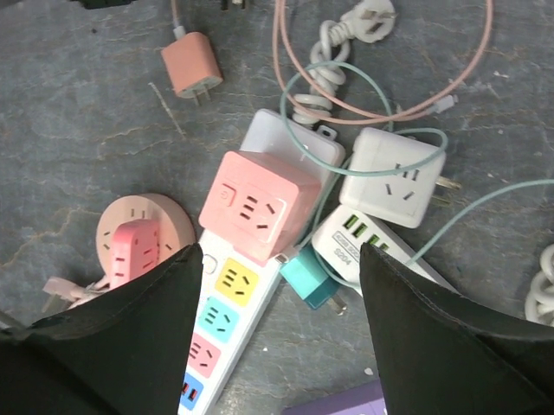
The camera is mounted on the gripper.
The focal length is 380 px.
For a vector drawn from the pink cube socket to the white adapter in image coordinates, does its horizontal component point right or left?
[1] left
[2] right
[2]
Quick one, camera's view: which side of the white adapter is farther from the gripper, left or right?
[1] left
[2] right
[2]
